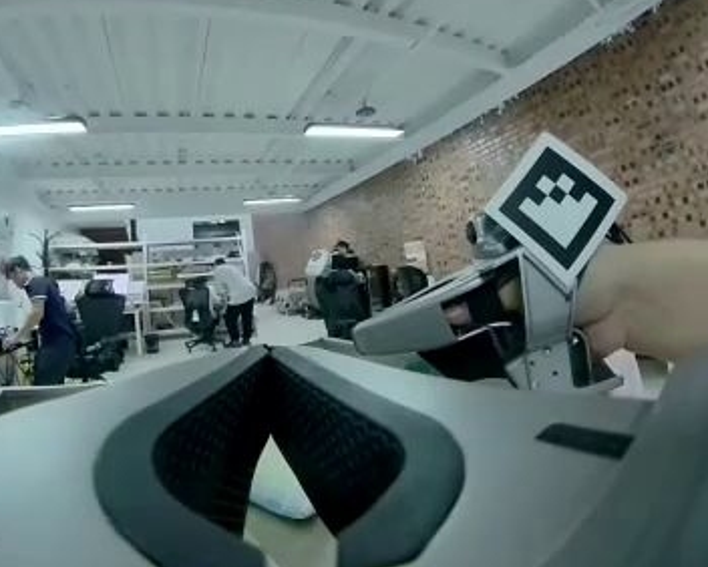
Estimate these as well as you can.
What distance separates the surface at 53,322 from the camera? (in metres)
The camera is 1.502 metres from the surface at 53,322.
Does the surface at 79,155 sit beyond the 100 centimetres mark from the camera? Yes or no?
yes
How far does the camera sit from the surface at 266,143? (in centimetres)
I'd say 348.4 centimetres.
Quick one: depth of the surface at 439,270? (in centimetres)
The depth is 383.6 centimetres.
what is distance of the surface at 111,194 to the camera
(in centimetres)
Roughly 325.8 centimetres from the viewpoint.
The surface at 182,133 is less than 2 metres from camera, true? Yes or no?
no
